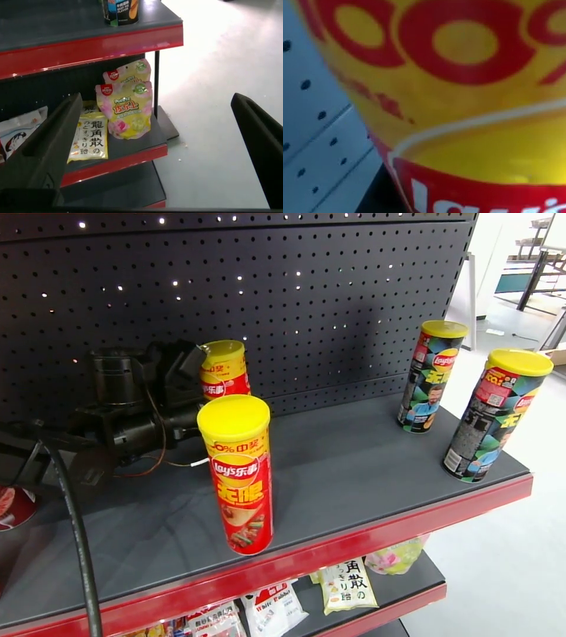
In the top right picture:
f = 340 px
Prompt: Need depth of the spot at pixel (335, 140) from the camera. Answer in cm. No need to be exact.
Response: 23 centimeters

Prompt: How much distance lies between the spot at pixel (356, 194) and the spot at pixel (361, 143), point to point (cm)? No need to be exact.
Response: 4 centimeters

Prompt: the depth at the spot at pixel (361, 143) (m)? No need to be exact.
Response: 0.25 meters

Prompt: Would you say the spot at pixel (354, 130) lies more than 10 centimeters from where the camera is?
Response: yes

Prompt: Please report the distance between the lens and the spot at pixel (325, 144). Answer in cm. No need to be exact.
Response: 23 centimeters

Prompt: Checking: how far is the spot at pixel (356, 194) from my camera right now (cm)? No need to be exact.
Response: 24 centimeters

